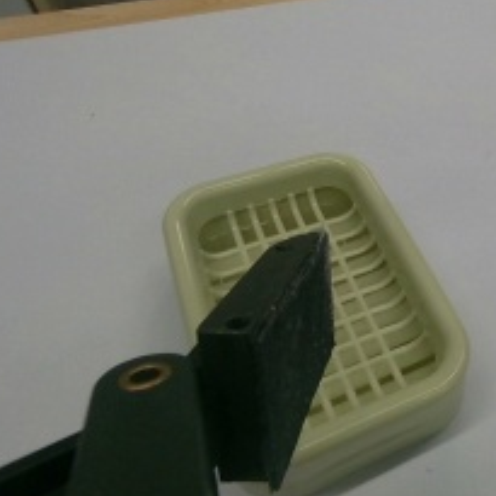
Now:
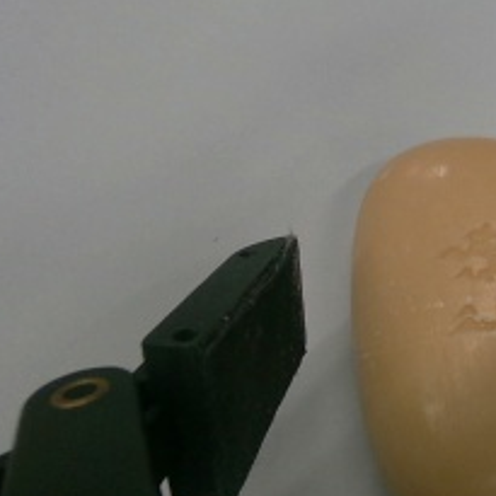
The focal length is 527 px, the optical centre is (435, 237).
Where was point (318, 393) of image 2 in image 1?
out of view
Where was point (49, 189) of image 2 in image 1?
out of view
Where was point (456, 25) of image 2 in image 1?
out of view
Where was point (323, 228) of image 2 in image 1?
out of view
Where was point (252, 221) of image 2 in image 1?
out of view
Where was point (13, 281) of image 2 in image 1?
out of view
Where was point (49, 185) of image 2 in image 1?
out of view
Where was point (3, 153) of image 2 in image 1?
out of view
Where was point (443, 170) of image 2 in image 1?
out of view
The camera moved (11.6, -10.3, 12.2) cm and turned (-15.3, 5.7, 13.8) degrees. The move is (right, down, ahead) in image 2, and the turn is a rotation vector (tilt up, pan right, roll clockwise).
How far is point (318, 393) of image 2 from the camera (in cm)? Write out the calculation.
In image 1: out of view, so can't triangulate
Estimated depth ≈ 12.3 cm
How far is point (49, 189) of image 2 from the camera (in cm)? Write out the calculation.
In image 1: out of view, so can't triangulate
Estimated depth ≈ 14.2 cm
